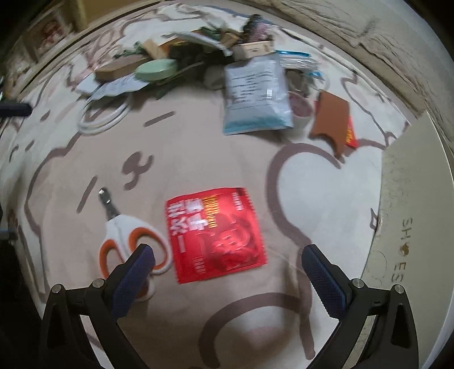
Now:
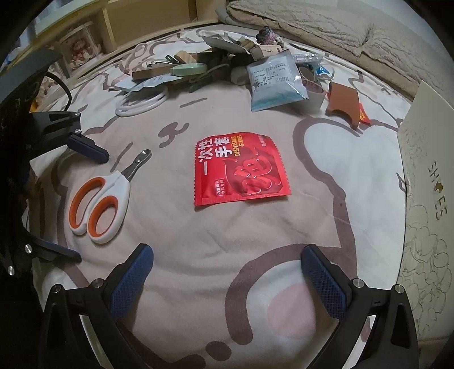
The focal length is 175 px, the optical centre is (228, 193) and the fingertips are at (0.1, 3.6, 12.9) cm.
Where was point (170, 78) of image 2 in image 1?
[134, 86]
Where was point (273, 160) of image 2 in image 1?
[249, 227]
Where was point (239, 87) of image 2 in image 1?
[213, 93]
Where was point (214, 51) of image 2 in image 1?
[187, 45]
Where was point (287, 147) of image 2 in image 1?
[259, 193]
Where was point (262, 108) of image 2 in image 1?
[236, 132]
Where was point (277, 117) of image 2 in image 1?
[252, 146]
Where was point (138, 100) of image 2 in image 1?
[100, 108]
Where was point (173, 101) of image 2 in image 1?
[138, 113]
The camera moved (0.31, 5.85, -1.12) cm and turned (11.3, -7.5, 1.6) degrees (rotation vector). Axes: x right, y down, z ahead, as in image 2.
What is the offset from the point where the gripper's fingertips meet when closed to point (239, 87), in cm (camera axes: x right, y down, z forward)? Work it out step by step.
Same point in image 1: (213, 93)
Lens distortion: too large to triangulate
Estimated depth ~ 20.2 cm
Right of the camera ~ 1.5 cm
Down from the camera ~ -14.3 cm
Offset = (right, down, depth) - fingertips = (1.5, -14.3, 20.2) - (0.1, 3.6, 12.9) = (1.4, -17.9, 7.3) cm
If I closed now, would that point be between the fingertips? no
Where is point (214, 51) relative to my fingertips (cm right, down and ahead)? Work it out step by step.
Same point in image 1: (187, 45)
Lens distortion: too large to triangulate
Estimated depth ~ 18.3 cm
Right of the camera ~ -2.0 cm
Down from the camera ~ -19.9 cm
Offset = (right, down, depth) - fingertips = (-2.0, -19.9, 18.3) - (0.1, 3.6, 12.9) = (-2.1, -23.5, 5.4) cm
If I closed now, would that point be between the fingertips? no
